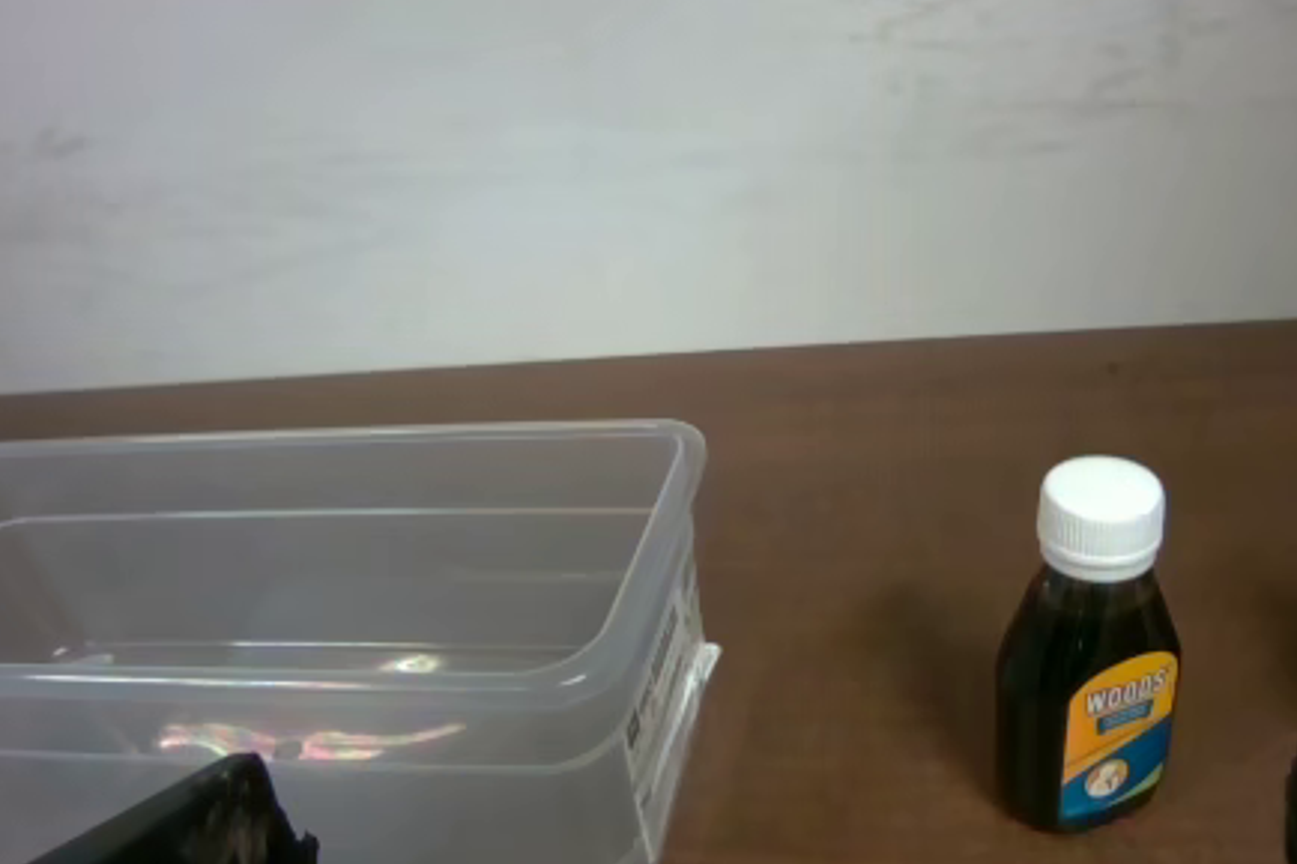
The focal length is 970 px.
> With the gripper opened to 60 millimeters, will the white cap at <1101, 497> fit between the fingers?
yes
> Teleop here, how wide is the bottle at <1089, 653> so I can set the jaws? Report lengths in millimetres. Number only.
46
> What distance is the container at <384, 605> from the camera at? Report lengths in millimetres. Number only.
390
